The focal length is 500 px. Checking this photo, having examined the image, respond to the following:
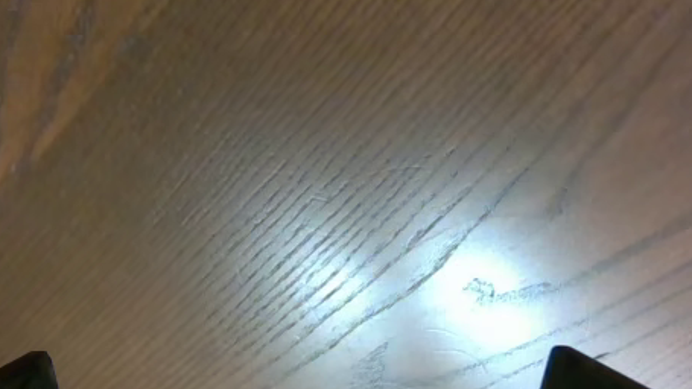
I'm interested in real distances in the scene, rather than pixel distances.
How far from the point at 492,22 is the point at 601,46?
0.044 m

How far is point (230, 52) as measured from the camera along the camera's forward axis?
0.635 ft

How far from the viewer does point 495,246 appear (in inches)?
9.18

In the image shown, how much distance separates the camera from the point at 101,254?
223 mm

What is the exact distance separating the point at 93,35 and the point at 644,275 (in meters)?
0.265

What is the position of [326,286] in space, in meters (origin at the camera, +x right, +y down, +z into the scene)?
(-0.010, 0.044, 0.236)

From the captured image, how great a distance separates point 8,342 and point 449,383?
9.20 inches

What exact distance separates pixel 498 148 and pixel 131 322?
0.633ft

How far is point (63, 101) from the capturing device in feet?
0.643

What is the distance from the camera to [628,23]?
0.655ft

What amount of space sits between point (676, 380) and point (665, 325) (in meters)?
0.038

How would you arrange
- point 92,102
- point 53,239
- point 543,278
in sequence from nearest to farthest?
point 92,102 → point 53,239 → point 543,278

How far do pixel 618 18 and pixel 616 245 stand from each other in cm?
9.9

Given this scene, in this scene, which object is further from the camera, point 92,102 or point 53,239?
point 53,239

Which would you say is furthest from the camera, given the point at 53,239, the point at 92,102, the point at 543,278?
the point at 543,278

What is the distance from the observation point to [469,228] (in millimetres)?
229

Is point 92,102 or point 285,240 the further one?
point 285,240

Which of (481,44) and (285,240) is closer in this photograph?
(481,44)

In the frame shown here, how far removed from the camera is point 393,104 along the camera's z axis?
205 mm

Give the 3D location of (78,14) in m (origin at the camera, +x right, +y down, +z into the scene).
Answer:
(-0.105, -0.071, 0.184)

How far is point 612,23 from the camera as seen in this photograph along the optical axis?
199 mm

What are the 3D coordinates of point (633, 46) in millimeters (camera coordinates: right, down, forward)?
(110, -57, 203)

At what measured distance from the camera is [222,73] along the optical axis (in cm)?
19.6
